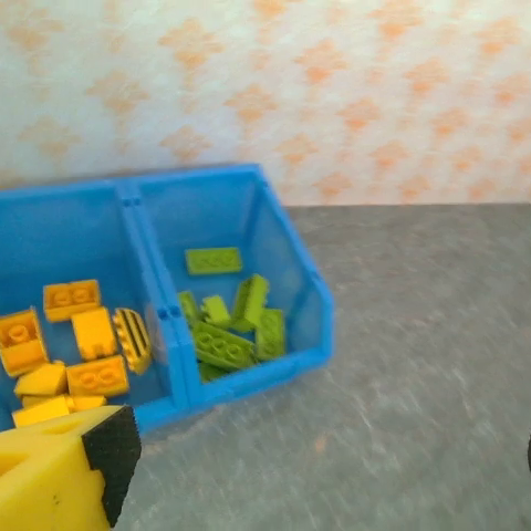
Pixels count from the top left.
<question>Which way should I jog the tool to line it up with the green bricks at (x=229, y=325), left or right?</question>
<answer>left</answer>
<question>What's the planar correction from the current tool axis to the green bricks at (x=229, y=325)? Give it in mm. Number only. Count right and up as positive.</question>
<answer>-116, -197</answer>
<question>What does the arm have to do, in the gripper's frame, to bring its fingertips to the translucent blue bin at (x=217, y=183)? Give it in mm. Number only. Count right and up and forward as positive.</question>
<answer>-137, -60, 424</answer>
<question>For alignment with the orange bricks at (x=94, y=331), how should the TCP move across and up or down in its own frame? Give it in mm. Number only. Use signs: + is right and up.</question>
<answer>-236, -170</answer>
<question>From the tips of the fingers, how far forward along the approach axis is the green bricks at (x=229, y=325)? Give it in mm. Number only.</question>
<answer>334</answer>
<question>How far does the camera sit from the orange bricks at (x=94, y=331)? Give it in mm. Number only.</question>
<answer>425</answer>
